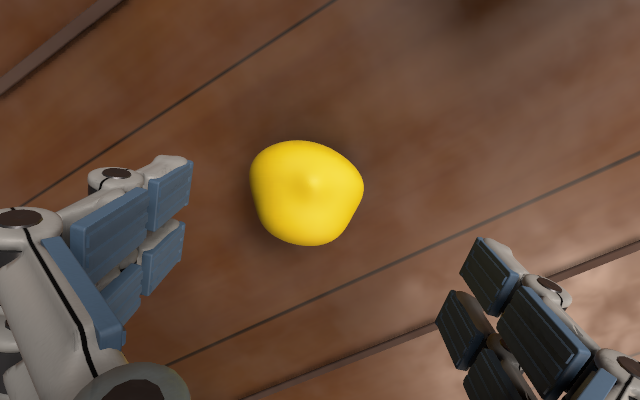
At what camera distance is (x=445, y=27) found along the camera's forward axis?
15.7 cm

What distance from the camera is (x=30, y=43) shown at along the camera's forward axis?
16.6cm

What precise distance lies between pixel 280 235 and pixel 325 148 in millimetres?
46

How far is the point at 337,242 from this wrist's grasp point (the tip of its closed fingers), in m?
0.06

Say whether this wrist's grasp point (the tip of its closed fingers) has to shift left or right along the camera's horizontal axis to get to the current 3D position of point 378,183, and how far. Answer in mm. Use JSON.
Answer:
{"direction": "right", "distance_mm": 30}

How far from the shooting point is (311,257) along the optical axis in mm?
206

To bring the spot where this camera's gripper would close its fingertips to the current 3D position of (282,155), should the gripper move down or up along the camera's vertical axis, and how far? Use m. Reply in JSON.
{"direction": "up", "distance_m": 0.041}

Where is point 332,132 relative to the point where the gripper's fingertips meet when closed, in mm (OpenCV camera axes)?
(5, -56, 30)

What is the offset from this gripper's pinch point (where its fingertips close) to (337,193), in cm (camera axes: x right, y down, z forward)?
(0.6, -2.4, 0.6)

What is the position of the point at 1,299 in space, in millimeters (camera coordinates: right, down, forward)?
(-61, 19, 65)

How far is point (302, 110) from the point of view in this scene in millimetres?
173

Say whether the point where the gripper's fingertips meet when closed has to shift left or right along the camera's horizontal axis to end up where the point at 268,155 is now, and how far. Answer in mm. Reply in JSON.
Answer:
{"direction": "left", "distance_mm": 25}

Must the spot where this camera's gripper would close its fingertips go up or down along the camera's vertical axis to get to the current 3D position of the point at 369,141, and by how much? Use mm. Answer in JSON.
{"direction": "up", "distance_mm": 52}

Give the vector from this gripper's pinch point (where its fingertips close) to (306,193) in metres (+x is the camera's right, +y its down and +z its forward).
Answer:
(-0.008, -0.024, -0.001)

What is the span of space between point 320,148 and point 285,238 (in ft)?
0.15

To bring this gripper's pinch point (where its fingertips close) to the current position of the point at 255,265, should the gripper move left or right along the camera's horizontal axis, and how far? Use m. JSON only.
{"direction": "left", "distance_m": 0.042}

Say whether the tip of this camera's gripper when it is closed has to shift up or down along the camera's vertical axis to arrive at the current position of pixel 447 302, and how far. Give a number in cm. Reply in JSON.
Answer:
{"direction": "down", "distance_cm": 2.5}

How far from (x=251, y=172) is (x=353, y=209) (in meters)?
0.05

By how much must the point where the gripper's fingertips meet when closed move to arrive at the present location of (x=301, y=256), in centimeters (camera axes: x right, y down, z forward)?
(-1.3, 1.4, 5.8)

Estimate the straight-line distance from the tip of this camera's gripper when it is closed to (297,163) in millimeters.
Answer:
39
